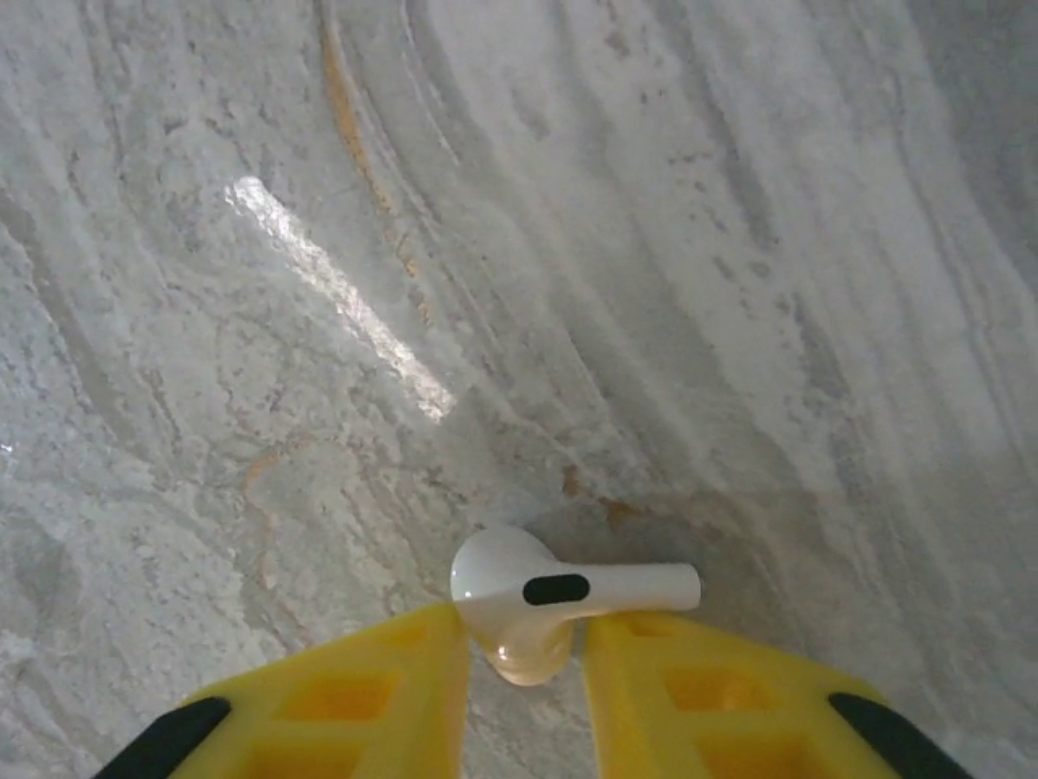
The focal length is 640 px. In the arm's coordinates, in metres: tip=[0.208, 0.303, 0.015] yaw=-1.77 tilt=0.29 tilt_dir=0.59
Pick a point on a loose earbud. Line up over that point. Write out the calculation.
Loose earbud: pixel (519, 593)
Where the gripper would land: (528, 629)
Offset right in the picture ≈ 0.000 m
Offset up in the picture ≈ 0.009 m
Picture right, in the arm's axes = (cos(yaw), sin(yaw)) = (cos(-1.77), sin(-1.77)) = (-0.198, -0.980)
Picture up, in the arm's axes = (-sin(yaw), cos(yaw)) = (0.980, -0.198)
Move = offset right · picture right + offset up · picture up = 0.000 · (-0.198, -0.980) + 0.009 · (0.980, -0.198) = (0.009, -0.002) m
New position = tip + move = (0.208, 0.303) + (0.009, -0.002) = (0.217, 0.301) m
Distance to move = √(0.009² + (-0.002)²) = 0.009 m
Lined up to begin with (within 0.02 m)? 0.009 < 0.02, so yes
